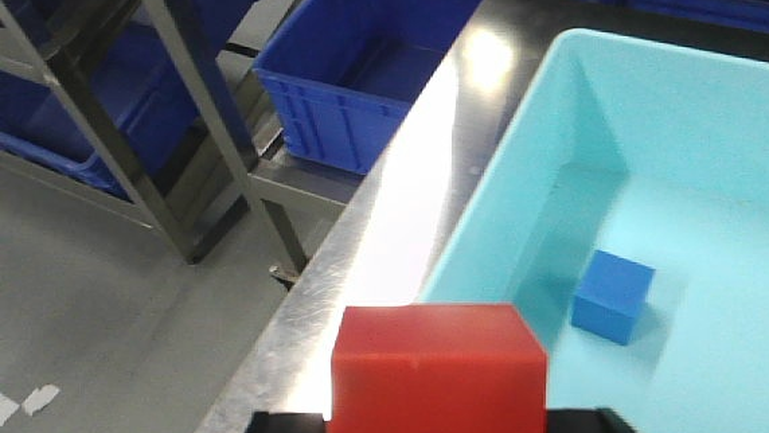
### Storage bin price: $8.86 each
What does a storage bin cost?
$8.86 each

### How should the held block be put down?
Lower it gently until it rests on a flat surface, then open the gripper slowly.

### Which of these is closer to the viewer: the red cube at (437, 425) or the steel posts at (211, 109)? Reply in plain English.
The red cube is nearer.

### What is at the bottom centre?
It is a red block held by the gripper.

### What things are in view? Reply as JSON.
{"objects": ["red block", "small blue block", "light blue tub", "dark blue bins", "metal table", "metal rack", "gripper", "grey floor"]}

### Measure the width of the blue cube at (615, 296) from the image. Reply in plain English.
It's about 1.4 in across.

